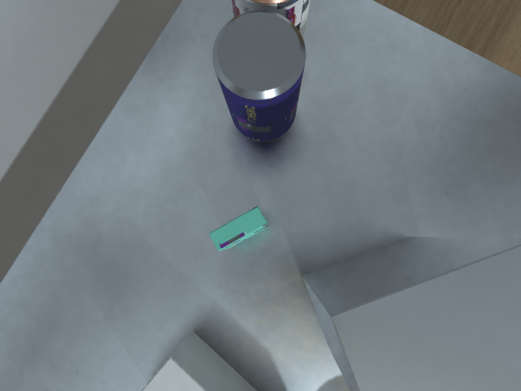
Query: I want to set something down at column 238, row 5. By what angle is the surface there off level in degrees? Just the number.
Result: 90
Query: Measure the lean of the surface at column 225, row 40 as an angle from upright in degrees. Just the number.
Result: 90
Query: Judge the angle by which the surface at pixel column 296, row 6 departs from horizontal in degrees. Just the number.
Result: 90
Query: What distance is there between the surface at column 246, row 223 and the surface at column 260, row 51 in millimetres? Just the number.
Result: 124
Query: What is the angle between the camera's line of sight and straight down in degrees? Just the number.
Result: 7
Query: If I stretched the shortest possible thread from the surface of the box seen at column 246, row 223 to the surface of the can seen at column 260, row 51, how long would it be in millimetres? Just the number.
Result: 71
